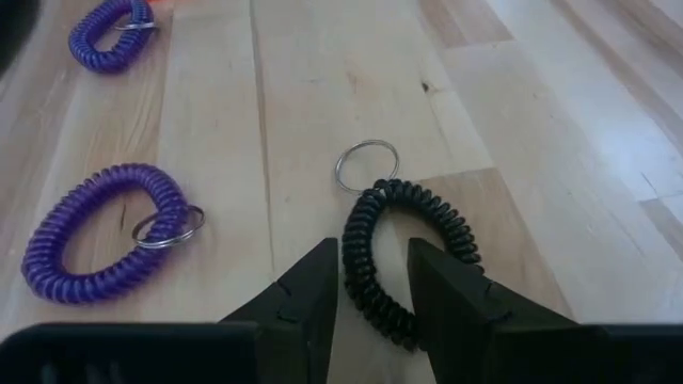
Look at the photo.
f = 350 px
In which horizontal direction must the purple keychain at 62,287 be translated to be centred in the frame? right
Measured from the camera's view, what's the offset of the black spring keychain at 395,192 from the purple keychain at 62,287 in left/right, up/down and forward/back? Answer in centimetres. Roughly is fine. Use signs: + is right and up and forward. (11, 3, 1)
